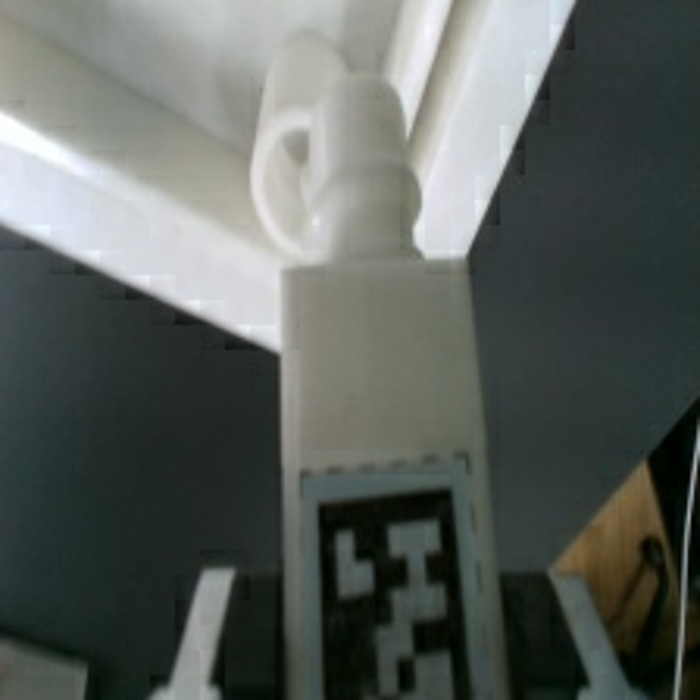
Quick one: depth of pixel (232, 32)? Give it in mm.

159 millimeters, roughly.

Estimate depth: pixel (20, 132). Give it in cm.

About 14.6 centimeters.

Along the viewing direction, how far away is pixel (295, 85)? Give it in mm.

Maybe 148 millimeters.

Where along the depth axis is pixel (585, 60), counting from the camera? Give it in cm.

Close to 16.5 centimeters.

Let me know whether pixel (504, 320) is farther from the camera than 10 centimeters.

yes

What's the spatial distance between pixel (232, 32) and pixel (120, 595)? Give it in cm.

I'd say 24.0 centimeters.

